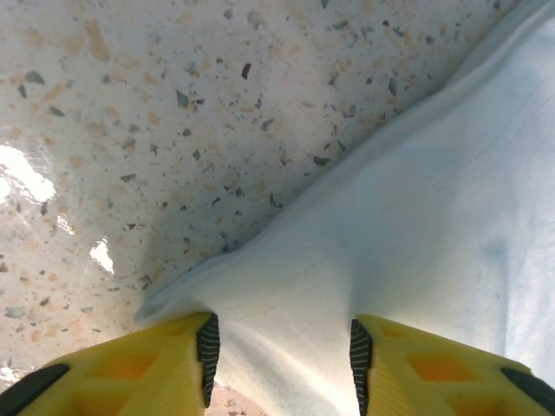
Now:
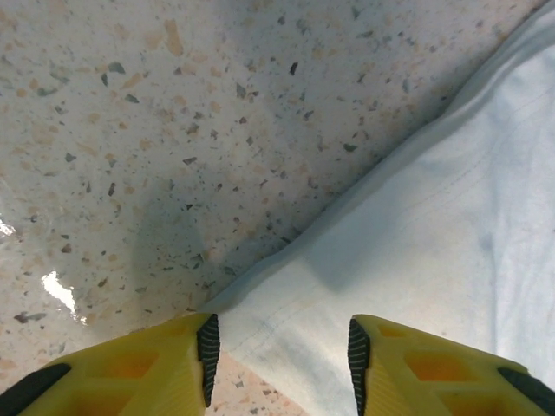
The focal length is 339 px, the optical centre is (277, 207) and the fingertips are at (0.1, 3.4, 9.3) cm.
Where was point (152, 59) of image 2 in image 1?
[74, 66]
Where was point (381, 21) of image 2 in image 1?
[359, 8]
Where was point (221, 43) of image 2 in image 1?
[155, 45]
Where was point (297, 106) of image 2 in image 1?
[253, 114]
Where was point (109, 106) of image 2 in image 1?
[31, 120]
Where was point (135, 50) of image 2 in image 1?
[54, 57]
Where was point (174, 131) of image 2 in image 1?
[108, 146]
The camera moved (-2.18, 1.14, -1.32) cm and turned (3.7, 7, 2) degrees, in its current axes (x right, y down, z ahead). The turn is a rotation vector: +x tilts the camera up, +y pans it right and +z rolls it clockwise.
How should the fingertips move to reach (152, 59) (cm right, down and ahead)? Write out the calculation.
In image 1: (74, 66)
Lens distortion: small
Corrected for the turn = (74, 66) rotated by (-3.7, -7, -2) degrees = (14, 88)
Parallax in x = 14 - 152 = -138 px
Pixels from centre = 14 - 277 = -263 px
Depth = (focal length × move right - pixels from centre × move ahead) / parallax = (339 × (-2.18) - (-263) × (-1.32)) / (-138) = (-739.02 - 347.16) / (-138) = -1086.18 / (-138) = 7.9 cm
Right of the camera = (x - centre x) × depth / focal length = (152 - 277) × 7.9 / 339 = -2.9 cm
Down from the camera = (y - centre y) × depth / focal length = (59 - 207) × 7.9 / 339 = -3.4 cm
Offset = (right, down, depth) - fingertips = (-2.9, -3.4, 7.9) - (0.1, 3.4, 9.3) = (-3.0, -6.8, -1.4) cm
Between the fingers? no
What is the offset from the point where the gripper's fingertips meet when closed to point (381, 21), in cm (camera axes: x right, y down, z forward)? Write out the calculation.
In image 1: (359, 8)
Lens distortion: small
Corrected for the turn = (359, 8) rotated by (-3.7, -7, -2) degrees = (308, 38)
Parallax in x = 308 - 381 = -73 px
Pixels from centre = 308 - 277 = 31 px
Depth = (focal length × move right - pixels from centre × move ahead) / parallax = (339 × (-2.18) - 31 × (-1.32)) / (-73) = (-739.02 - (-40.92)) / (-73) = -698.1 / (-73) = 9.6 cm
Right of the camera = (x - centre x) × depth / focal length = (381 - 277) × 9.6 / 339 = 2.9 cm
Down from the camera = (y - centre y) × depth / focal length = (21 - 207) × 9.6 / 339 = -5.3 cm
Offset = (right, down, depth) - fingertips = (2.9, -5.3, 9.6) - (0.1, 3.4, 9.3) = (2.8, -8.7, 0.3) cm
Between the fingers? no
